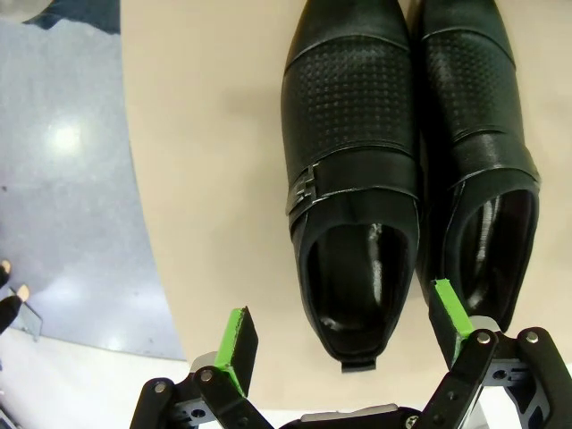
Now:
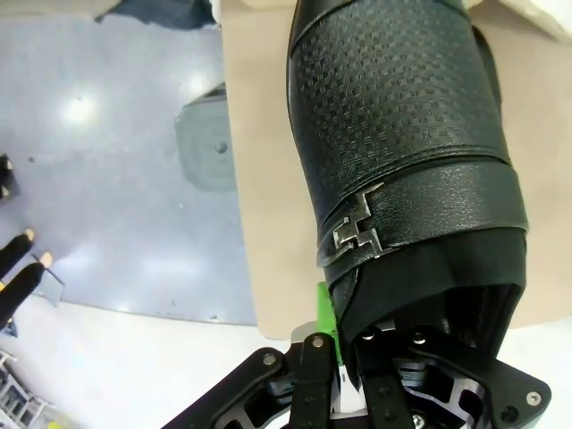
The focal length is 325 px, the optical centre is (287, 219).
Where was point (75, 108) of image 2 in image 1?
[45, 134]
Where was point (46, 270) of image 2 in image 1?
[23, 303]
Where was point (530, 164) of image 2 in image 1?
[558, 165]
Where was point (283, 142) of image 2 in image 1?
[201, 149]
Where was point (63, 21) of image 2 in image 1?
[35, 42]
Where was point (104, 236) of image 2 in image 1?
[77, 270]
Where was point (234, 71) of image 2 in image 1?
[136, 57]
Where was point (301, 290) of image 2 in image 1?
hidden
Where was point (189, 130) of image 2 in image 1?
hidden
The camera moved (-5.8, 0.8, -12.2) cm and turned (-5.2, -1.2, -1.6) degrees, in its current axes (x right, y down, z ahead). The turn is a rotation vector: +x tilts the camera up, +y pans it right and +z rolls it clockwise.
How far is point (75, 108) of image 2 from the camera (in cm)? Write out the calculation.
Same point in image 1: (45, 134)
Lens distortion: too large to triangulate
Estimated depth ≈ 128.8 cm
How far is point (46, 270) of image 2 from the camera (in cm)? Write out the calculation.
Same point in image 1: (23, 303)
Lens distortion: too large to triangulate
Estimated depth ≈ 181.3 cm
